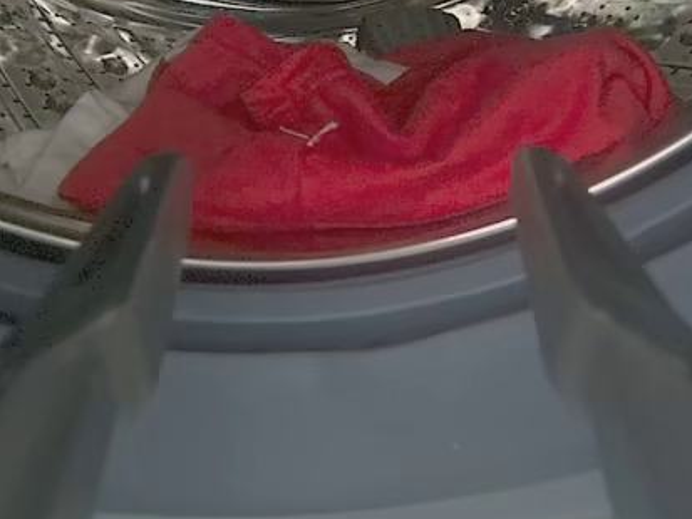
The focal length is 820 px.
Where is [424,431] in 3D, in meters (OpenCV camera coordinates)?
(0.019, 0.041, 0.210)

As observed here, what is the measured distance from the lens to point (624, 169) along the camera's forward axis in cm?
23.5

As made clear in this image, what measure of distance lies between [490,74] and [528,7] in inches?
8.50

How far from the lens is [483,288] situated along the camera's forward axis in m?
0.237

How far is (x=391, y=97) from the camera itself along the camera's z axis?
300 mm

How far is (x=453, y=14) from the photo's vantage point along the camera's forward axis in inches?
19.37

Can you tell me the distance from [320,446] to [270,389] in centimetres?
2.2

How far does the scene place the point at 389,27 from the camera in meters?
0.481

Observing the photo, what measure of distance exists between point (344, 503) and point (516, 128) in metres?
0.127

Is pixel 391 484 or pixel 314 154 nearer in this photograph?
pixel 391 484

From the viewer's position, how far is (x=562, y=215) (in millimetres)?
94

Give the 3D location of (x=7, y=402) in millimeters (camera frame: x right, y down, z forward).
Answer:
(-30, 13, 77)

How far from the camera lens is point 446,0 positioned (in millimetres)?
502

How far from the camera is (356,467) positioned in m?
0.205

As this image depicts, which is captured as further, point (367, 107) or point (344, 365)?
point (367, 107)

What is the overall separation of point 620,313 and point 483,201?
7.27 inches

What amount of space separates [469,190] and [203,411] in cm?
10.6

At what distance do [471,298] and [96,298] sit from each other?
16.1 centimetres

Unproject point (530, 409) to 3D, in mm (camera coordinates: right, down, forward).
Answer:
(44, 35, 203)

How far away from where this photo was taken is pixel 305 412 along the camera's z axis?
218mm
